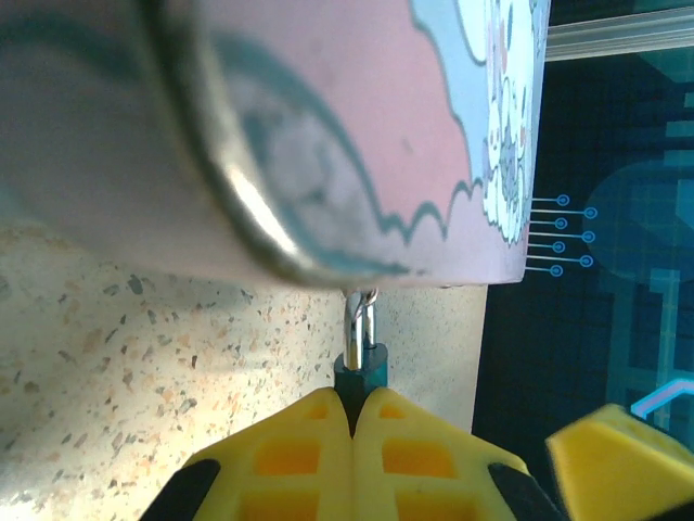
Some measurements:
Query: i need the depth for the spot at (550, 199)
Result: 26.2 in.
Query: What's the camera's distance to the spot at (55, 479)?
Result: 3.3 in.
Query: Camera distance of the spot at (104, 394)?
Result: 3.6 in.
Query: Which is nearest the camera out of the spot at (442, 339) and the spot at (662, 275)?
Result: The spot at (442, 339).
Query: What's the depth to the spot at (234, 384)?
Result: 5.2 in.
Query: how far between the spot at (662, 275) and the spot at (550, 199)
Result: 7.3 in.
